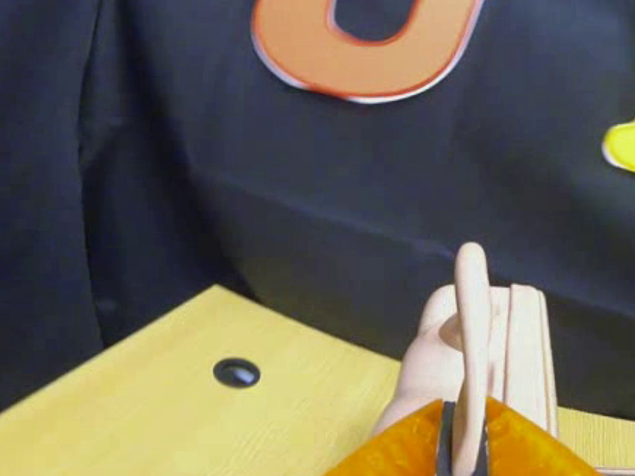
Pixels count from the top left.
distance the point at (142, 279) to the point at (129, 243) (millimeters) = 70
distance the point at (248, 155) to the point at (197, 126) (millimeters) = 87
distance the point at (120, 231) to the point at (159, 333) (millimeters) = 236
sensor-to-point at (159, 333) distance (millimeters) = 536
